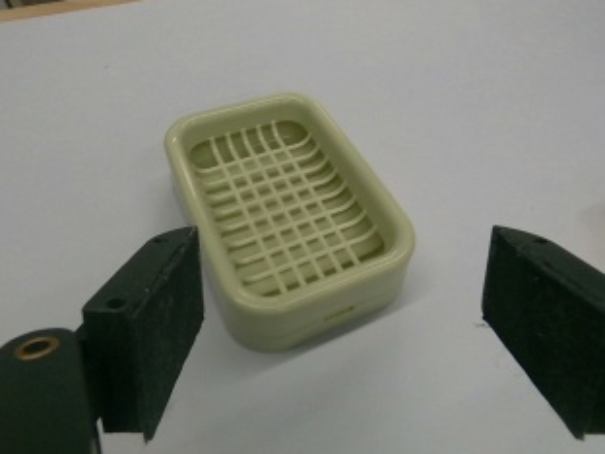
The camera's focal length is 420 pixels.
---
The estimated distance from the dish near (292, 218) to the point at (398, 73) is 6.5 inches.
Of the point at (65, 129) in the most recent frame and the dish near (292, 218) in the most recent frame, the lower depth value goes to the dish near (292, 218) in the most recent frame.
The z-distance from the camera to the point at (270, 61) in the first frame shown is 12.1 inches.
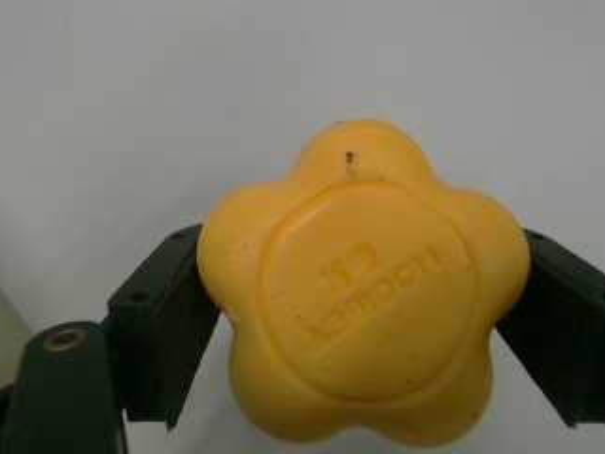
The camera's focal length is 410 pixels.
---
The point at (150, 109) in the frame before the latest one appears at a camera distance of 10.6 inches.
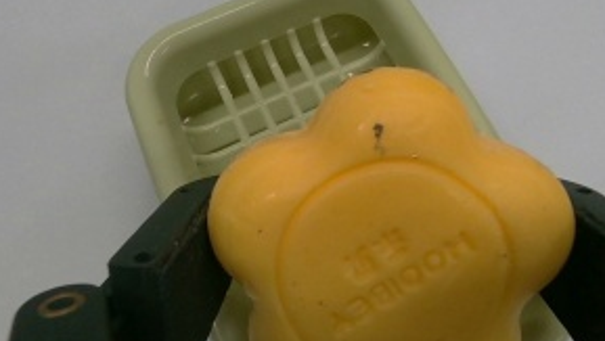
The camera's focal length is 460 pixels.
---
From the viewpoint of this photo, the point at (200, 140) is 5.5 inches away.
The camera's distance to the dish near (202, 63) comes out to 5.5 inches.
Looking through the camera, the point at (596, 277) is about 2.9 inches away.
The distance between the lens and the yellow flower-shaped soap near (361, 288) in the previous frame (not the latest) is 2.6 inches.
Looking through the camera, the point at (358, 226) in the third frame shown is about 2.6 inches away.
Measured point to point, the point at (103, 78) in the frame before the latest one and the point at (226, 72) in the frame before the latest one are 2.0 inches apart.
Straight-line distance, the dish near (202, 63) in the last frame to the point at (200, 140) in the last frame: 0.9 inches.
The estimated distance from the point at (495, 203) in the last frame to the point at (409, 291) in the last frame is 0.7 inches.
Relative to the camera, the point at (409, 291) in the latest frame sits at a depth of 2.6 inches.
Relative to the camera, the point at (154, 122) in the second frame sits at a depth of 6.5 inches.
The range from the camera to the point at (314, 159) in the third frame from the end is 8.8 inches.
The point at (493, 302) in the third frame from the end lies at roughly 3.7 inches from the camera.
